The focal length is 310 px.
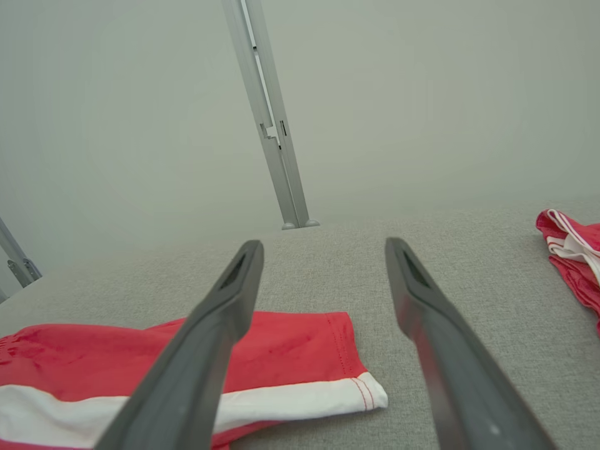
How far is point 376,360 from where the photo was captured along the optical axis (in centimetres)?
24.0

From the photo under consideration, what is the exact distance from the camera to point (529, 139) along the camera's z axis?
63.2 cm

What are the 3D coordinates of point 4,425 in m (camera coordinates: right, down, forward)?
(-0.189, 0.129, 0.193)

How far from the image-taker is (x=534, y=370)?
0.20 m

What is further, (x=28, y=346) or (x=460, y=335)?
(x=28, y=346)

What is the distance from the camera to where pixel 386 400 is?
0.20m

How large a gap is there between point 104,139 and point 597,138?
117.5cm

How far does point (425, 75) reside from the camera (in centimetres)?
61.9

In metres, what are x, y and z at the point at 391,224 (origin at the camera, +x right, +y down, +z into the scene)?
(0.132, -0.001, 0.437)

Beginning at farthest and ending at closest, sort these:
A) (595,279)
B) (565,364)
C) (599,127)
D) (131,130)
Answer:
(131,130) > (599,127) > (595,279) > (565,364)

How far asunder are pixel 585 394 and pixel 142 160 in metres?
0.94

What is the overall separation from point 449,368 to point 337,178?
2.336 ft

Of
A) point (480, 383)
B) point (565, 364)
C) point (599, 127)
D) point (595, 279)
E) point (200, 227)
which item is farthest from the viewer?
point (200, 227)

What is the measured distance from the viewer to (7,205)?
3.345 feet

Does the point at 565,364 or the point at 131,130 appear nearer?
the point at 565,364

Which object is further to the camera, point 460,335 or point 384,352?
point 384,352

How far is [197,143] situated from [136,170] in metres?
0.21

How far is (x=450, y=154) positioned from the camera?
67.7 cm

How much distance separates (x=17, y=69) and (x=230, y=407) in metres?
1.05

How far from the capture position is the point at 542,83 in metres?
0.58

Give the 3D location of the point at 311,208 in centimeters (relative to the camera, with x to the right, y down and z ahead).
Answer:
(3.2, -4.4, 81.4)

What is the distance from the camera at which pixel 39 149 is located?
0.89 metres

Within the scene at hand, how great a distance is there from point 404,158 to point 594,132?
393 mm
